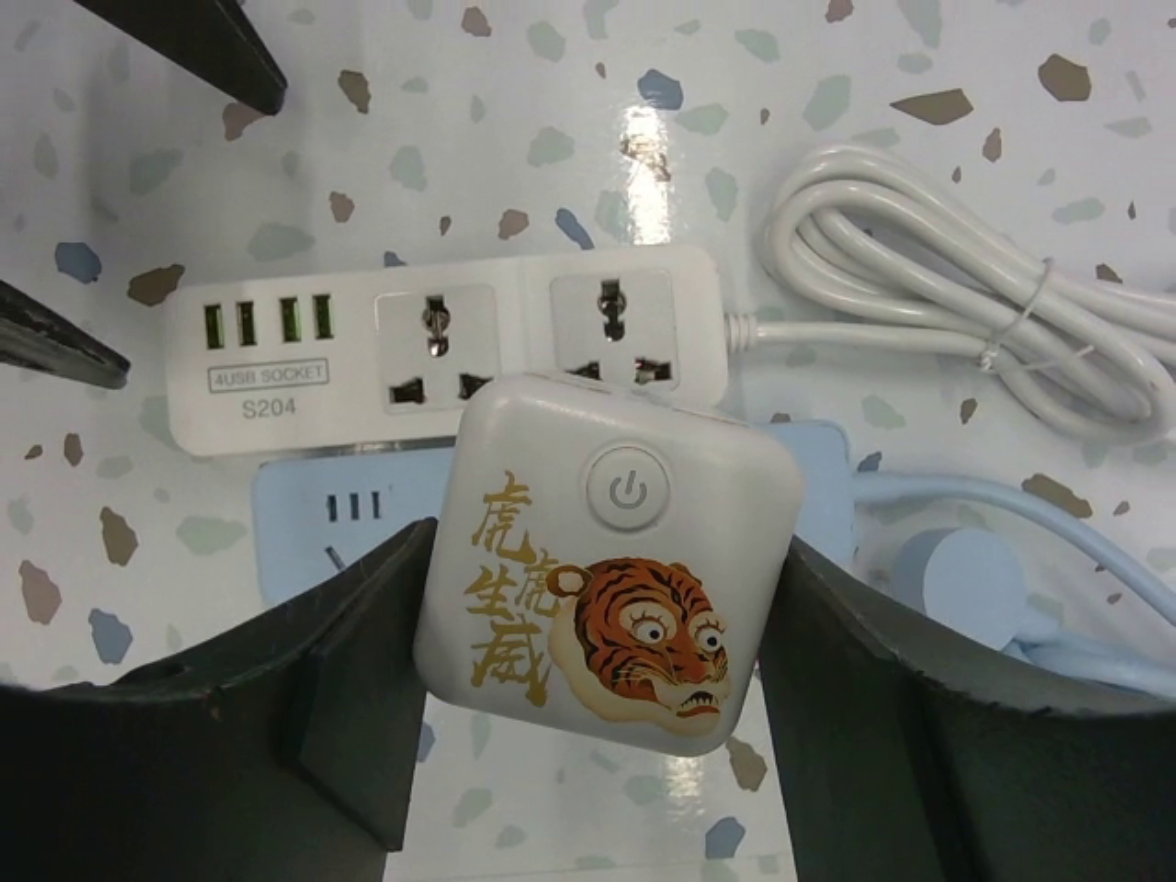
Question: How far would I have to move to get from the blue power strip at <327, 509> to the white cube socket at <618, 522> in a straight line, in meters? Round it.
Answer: Around 0.12 m

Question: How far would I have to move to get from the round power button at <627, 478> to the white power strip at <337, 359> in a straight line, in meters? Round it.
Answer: Around 0.12 m

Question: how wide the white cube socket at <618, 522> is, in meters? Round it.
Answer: Around 0.05 m

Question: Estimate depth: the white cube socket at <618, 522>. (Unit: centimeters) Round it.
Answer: Around 11 cm

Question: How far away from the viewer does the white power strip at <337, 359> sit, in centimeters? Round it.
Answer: Around 20 cm

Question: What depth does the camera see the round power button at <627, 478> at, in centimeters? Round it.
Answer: Around 11 cm

